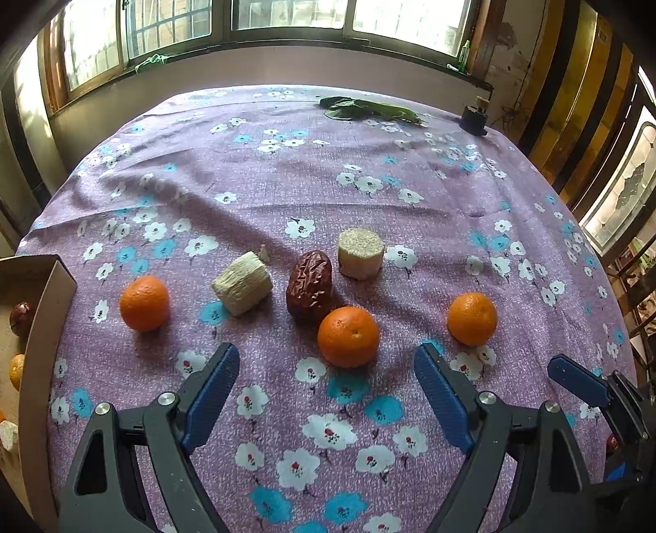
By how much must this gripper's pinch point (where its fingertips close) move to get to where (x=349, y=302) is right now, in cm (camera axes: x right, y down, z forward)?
(1.4, -1.8, 2.9)

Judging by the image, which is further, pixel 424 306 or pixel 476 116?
pixel 476 116

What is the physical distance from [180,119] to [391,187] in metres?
0.406

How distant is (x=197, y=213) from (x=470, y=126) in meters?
0.557

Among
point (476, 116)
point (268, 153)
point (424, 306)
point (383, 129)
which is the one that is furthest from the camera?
point (476, 116)

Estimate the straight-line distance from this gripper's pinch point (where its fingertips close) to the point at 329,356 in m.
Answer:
0.008

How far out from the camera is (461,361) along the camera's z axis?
0.146 meters

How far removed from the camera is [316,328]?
15.0 cm

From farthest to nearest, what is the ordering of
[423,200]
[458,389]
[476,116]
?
1. [476,116]
2. [423,200]
3. [458,389]

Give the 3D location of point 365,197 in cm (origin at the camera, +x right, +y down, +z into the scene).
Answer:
(3.6, -7.6, 23.0)

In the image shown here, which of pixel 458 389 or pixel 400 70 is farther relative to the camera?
pixel 400 70

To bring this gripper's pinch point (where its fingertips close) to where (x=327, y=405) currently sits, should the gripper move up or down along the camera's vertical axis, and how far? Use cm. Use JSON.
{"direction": "down", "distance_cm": 3.6}

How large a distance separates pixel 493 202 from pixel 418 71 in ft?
3.586

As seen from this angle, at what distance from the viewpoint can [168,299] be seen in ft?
0.450

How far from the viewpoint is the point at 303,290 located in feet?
0.459

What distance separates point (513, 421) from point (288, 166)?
0.273m

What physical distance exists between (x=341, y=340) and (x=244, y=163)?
0.223 m

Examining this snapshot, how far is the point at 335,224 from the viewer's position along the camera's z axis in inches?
8.00

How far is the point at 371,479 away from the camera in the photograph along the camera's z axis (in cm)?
10.2

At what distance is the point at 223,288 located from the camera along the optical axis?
135 mm

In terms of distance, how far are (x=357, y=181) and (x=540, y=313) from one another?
0.694 ft

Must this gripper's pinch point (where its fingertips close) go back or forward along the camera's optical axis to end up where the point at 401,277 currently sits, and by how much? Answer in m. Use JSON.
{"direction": "forward", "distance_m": 0.050}

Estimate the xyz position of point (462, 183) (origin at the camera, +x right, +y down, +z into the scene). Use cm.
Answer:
(17.3, -11.9, 27.5)

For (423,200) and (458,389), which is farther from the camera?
(423,200)

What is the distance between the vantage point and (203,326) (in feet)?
0.472

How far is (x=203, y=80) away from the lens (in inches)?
33.27

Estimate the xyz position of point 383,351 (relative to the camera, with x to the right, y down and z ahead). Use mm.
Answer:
(33, 45, 143)
